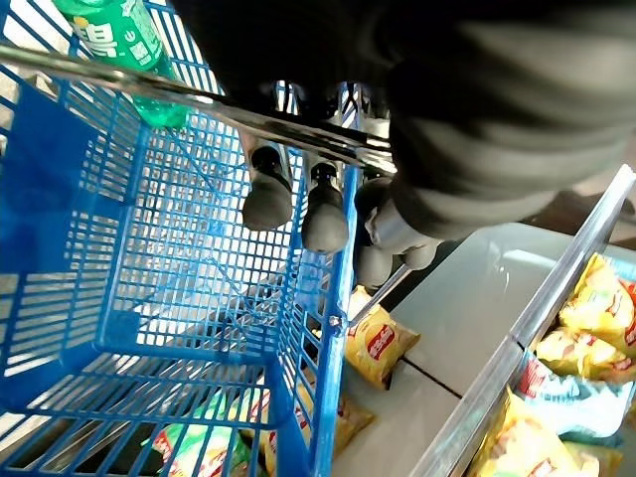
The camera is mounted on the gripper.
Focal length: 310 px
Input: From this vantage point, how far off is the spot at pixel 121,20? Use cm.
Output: 21.0 centimeters
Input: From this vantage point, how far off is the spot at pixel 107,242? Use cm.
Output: 33.9 centimeters
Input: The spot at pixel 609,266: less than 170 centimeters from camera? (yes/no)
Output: Yes
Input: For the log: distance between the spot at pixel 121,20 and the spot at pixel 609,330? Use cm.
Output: 104.9 centimeters
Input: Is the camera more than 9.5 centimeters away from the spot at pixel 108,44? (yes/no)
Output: Yes
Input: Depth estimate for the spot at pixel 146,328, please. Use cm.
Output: 38.1 centimeters
